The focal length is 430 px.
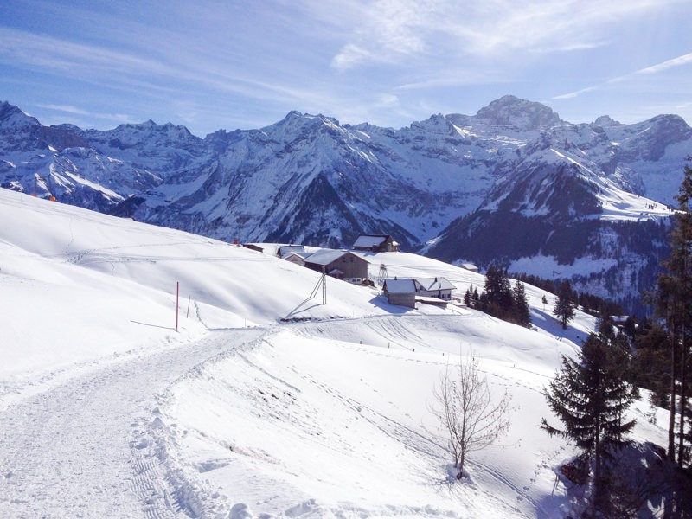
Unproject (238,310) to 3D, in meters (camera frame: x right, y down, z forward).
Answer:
(-11.55, 5.52, 46.19)

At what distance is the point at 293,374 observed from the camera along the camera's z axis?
23.6 meters

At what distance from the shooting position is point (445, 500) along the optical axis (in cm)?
1483

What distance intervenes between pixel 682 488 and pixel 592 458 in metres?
4.31

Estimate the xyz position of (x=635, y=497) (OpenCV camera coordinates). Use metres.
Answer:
(12.91, 10.64, 19.22)

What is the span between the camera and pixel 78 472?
9.97 m

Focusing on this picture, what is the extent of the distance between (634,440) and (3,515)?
92.9 feet

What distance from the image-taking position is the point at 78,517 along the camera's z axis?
8.31 metres

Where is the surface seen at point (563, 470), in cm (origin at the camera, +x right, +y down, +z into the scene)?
(1080, 1050, 2138)

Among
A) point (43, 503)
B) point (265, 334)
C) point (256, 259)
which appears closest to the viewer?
point (43, 503)

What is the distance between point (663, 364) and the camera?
78.4 feet

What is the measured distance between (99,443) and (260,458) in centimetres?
435

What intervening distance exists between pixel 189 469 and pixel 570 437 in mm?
19670

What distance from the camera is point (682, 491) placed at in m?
21.0

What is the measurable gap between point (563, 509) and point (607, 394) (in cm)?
570

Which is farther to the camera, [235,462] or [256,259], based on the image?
[256,259]

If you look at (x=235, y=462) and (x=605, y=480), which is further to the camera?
(x=605, y=480)

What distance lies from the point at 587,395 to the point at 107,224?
71.3m

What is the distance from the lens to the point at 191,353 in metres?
24.0

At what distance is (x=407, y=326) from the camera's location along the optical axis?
54.2 metres

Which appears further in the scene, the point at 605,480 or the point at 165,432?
the point at 605,480

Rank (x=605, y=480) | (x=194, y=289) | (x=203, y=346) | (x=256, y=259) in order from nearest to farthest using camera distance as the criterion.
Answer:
(x=605, y=480) → (x=203, y=346) → (x=194, y=289) → (x=256, y=259)

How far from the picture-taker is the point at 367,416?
2208 cm
